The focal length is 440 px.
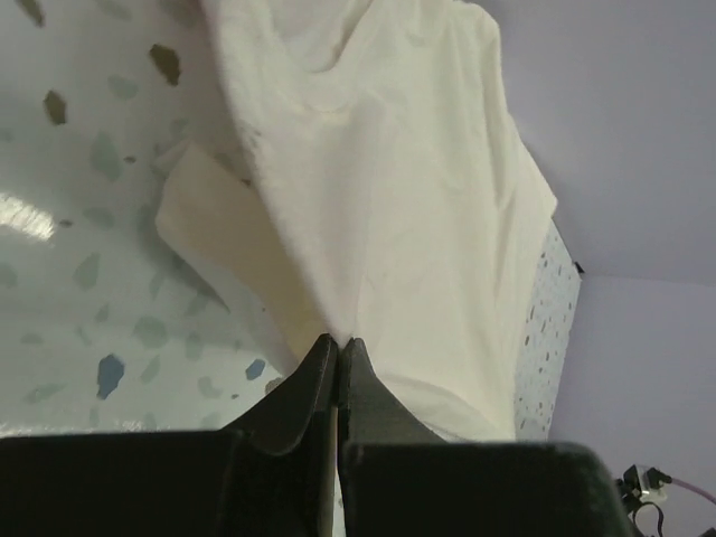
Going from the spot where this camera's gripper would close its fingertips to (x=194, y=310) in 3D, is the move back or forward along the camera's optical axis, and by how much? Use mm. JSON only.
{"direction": "forward", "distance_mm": 95}

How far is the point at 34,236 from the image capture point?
0.599 feet

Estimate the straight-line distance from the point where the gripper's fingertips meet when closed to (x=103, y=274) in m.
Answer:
0.13

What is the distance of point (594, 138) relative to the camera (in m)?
0.57

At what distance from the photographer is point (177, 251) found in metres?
0.23

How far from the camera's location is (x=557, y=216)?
0.79 metres

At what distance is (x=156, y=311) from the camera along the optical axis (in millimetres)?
226

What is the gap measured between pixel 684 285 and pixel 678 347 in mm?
130

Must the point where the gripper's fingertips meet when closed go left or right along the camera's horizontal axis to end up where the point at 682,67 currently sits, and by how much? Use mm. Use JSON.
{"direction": "right", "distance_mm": 329}

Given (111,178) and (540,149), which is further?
(540,149)

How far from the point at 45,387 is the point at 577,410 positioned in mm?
931

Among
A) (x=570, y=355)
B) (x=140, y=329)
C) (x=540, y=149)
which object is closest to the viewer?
(x=140, y=329)

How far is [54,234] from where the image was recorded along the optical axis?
188 mm

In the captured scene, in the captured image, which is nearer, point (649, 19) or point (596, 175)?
point (649, 19)

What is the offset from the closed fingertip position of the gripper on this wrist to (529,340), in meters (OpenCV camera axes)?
(0.275, 0.087, 0.557)

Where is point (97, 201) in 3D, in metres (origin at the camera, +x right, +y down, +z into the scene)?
(-0.124, -0.033, 0.200)

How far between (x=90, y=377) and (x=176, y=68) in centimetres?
15.9

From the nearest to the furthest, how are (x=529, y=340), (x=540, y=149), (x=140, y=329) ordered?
1. (x=140, y=329)
2. (x=540, y=149)
3. (x=529, y=340)

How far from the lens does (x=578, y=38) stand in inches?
17.34

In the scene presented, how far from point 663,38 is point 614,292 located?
25.39 inches

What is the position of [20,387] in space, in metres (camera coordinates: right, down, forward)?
(-0.147, 0.049, 0.184)

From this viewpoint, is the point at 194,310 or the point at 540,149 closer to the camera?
the point at 194,310

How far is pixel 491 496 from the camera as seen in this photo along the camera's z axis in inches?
1.22

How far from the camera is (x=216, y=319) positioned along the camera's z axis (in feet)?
0.83

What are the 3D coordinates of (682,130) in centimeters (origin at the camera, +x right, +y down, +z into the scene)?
(37.6, -16.8, 51.0)

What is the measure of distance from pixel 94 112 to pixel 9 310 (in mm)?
93

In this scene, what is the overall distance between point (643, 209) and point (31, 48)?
0.77 metres
